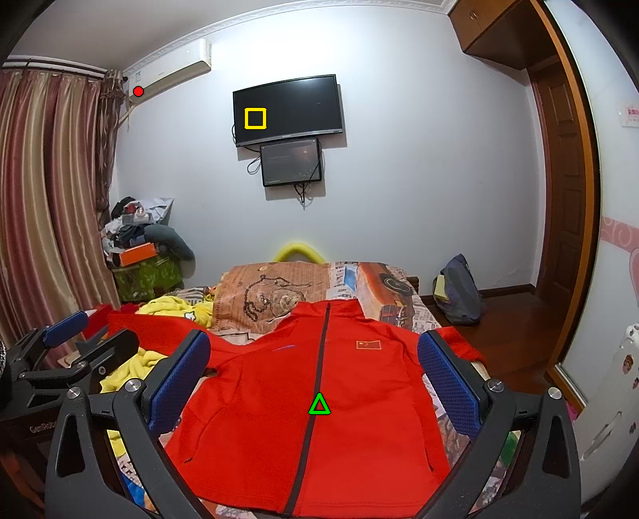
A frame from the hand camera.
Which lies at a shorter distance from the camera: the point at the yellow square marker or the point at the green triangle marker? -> the point at the green triangle marker
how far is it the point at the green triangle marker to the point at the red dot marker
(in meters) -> 2.30 m
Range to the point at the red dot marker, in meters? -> 1.21 m
